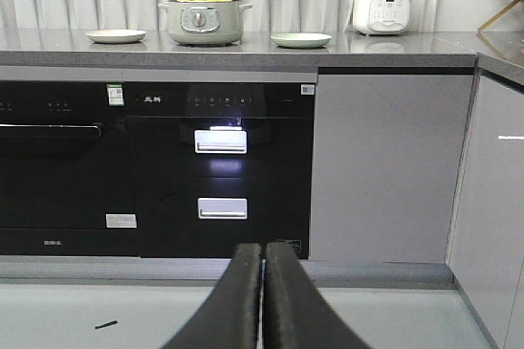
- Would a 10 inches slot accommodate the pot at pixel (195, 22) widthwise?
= yes
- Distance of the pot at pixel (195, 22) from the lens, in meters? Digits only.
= 1.455
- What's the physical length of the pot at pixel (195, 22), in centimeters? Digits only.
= 23.6
